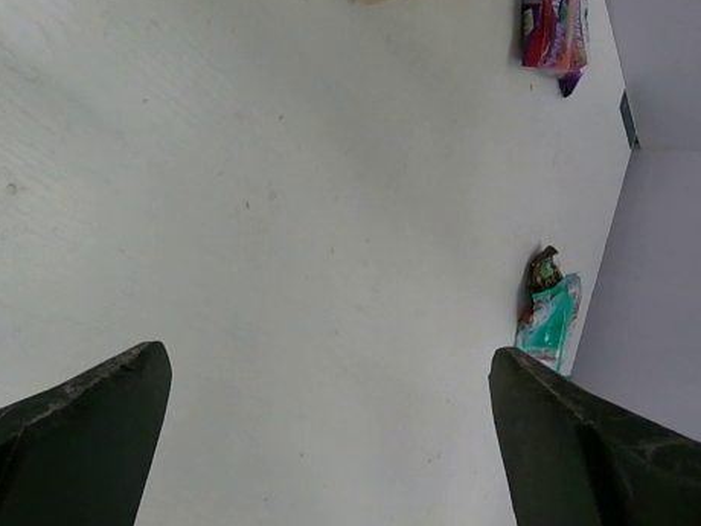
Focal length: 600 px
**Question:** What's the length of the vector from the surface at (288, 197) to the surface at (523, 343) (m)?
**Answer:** 0.408 m.

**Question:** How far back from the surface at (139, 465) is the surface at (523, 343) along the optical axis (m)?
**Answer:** 0.540 m.

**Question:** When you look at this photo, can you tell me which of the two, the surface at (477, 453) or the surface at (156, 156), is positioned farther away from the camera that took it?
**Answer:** The surface at (477, 453).

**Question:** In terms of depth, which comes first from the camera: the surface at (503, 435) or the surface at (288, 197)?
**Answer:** The surface at (503, 435).

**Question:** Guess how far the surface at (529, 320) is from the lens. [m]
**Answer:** 0.654 m.

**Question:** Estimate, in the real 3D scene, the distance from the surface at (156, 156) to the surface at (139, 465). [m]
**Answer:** 0.188 m.

